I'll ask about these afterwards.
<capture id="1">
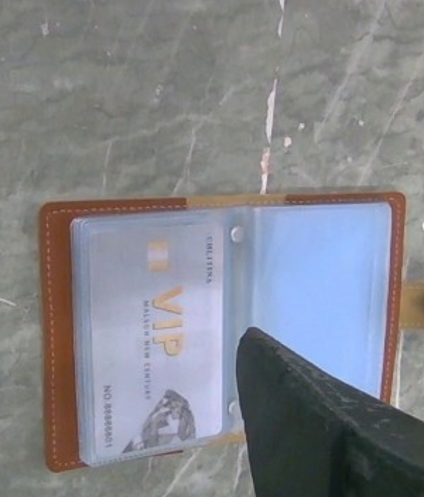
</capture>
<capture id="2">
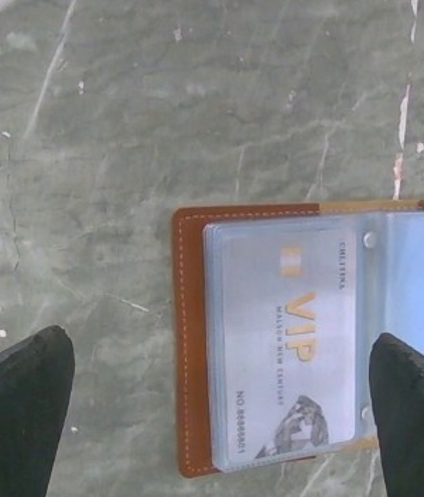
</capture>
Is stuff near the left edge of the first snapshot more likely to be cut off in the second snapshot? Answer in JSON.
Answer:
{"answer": "no"}
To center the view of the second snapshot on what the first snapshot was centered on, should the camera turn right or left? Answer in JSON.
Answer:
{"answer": "right"}
